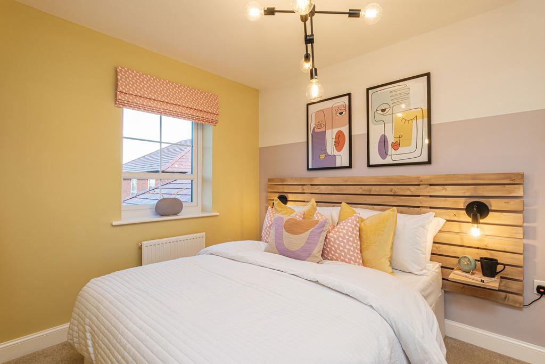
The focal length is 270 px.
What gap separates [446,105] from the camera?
85.4 inches

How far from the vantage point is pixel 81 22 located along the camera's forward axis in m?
2.16

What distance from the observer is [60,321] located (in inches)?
82.7

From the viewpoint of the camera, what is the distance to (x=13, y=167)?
190 centimetres

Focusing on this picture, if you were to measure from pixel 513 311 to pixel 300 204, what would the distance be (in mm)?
1956

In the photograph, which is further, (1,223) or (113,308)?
(1,223)

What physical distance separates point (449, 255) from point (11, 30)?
369 centimetres

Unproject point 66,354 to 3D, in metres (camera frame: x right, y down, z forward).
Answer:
(-1.50, 1.25, 1.93)

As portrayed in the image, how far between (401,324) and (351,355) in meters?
0.36

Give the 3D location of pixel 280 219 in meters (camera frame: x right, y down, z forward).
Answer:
(0.07, 0.30, 2.12)

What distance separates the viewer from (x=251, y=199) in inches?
140

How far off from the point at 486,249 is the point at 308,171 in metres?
1.75

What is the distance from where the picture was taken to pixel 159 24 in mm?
2152

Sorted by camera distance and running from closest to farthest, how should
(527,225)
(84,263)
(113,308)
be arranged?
(113,308)
(527,225)
(84,263)

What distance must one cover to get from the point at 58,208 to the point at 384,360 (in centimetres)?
241

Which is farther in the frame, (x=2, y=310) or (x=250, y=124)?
(x=250, y=124)

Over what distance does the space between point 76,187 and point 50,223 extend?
1.04 ft

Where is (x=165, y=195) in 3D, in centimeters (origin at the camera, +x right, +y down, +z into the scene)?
(-115, 15, 285)

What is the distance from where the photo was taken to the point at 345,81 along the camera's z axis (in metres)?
2.79

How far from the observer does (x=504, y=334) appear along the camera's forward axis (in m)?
1.92

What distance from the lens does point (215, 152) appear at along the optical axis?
3.14 meters

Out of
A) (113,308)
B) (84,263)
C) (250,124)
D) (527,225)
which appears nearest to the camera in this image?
(113,308)

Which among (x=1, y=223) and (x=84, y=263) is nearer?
(x=1, y=223)
